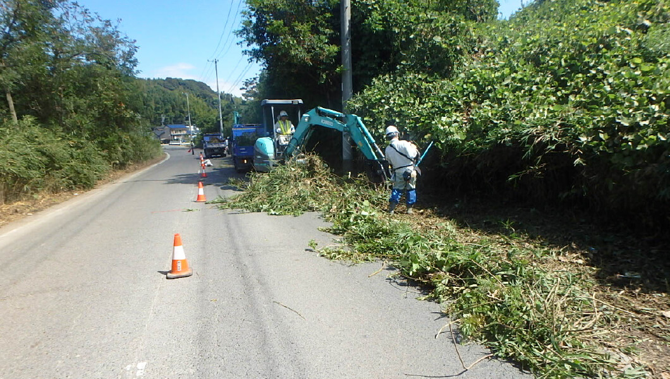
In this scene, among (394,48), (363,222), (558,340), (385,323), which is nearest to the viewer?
(558,340)

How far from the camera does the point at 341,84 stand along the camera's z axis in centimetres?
1537

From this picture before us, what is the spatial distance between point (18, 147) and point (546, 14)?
1573 centimetres

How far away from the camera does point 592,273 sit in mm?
4867

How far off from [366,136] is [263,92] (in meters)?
19.5

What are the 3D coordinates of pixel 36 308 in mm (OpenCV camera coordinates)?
(-3107, 1242, 4539)

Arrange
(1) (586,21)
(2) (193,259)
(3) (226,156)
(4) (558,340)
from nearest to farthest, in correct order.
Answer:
1. (4) (558,340)
2. (2) (193,259)
3. (1) (586,21)
4. (3) (226,156)

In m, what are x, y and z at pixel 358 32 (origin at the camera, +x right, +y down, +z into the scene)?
(0.74, -5.02, 13.92)

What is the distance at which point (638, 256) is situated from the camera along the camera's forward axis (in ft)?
16.4

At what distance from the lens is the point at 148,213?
10039 millimetres

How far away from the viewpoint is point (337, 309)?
14.4 feet

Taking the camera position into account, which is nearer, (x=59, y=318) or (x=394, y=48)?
(x=59, y=318)

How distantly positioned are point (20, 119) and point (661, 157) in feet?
67.3

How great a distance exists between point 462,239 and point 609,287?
2189 mm

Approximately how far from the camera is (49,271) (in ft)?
19.0

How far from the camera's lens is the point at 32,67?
14836 millimetres

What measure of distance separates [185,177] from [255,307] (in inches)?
619

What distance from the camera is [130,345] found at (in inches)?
147

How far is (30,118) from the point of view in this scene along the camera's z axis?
48.1 ft

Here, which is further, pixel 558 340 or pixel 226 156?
pixel 226 156

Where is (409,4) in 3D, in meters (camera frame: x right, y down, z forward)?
(2.19, -5.39, 12.70)

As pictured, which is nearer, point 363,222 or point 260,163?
point 363,222

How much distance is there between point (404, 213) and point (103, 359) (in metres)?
5.98
